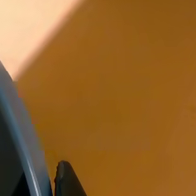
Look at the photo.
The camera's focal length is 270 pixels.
Along the viewing direction, how far away is the point at x=102, y=39? (Unit: cm) Answer in JSON.
Answer: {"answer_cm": 49.4}
What's the spatial distance between the point at x=127, y=179 and the point at x=49, y=26? (Unit: cm) Answer in JSON.
Answer: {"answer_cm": 32.5}
Figure out whether the point at x=162, y=121 or the point at x=49, y=26 is nearer the camera. Answer in JSON.
Answer: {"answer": "point at x=162, y=121"}
